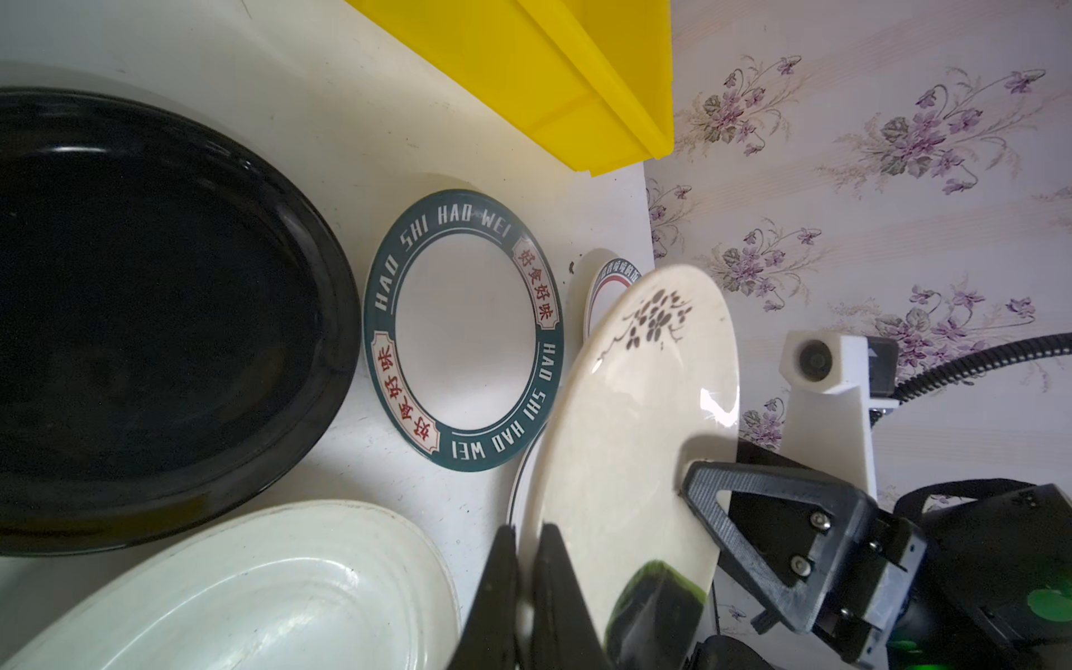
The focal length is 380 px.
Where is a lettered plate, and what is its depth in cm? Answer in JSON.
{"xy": [463, 308], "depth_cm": 26.7}
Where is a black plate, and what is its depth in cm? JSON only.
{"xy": [180, 312], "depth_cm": 15.4}
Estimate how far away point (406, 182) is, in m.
0.24
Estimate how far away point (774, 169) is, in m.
0.52
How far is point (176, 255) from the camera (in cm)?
15.3
